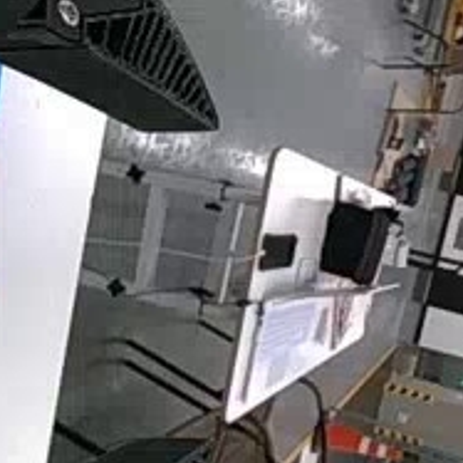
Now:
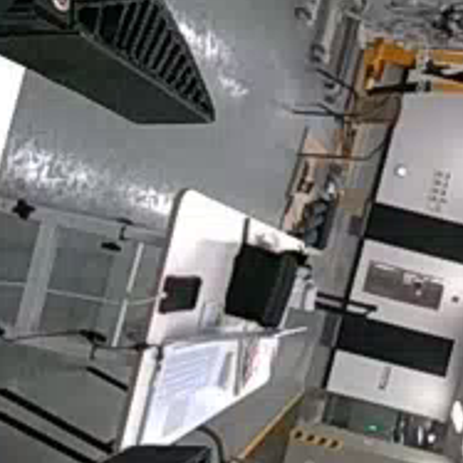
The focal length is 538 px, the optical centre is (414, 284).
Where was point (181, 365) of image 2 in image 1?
[281, 320]
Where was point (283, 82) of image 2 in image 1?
[372, 36]
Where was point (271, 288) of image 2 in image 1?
[364, 245]
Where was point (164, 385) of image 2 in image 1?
[265, 339]
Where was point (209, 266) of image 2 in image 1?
[304, 224]
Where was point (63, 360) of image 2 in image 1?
[177, 314]
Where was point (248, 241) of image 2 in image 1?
[341, 199]
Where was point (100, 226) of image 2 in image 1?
[203, 187]
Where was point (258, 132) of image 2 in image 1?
[348, 89]
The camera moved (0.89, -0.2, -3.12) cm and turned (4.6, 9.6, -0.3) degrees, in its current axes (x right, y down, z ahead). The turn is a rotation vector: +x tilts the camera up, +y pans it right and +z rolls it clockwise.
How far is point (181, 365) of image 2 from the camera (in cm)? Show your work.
Same point in image 1: (281, 320)
Lens distortion: small
Without the rotation = (281, 320) rotated by (-4.6, -9.6, 0.3) degrees = (178, 366)
Parallax in x = 178 - 181 = -3 px, too small to triangulate
Depth ≈ 123.5 cm
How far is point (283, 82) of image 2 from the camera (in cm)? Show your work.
Same point in image 1: (372, 36)
Lens distortion: small
Without the rotation = (372, 36) rotated by (-4.6, -9.6, 0.3) degrees = (283, 80)
Parallax in y = 80 - 82 = -2 px, too small to triangulate
Depth ≈ 368.9 cm
